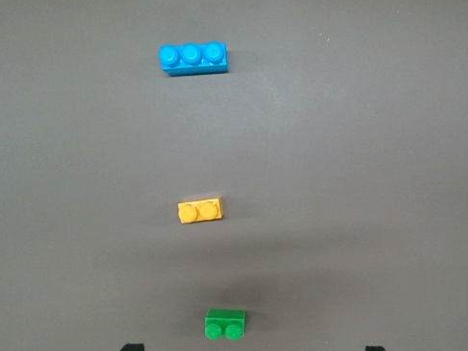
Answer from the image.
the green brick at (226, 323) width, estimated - 4.2 cm
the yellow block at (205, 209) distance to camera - 56.1 cm
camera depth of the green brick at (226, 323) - 60.0 cm
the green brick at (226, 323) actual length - 6.1 cm
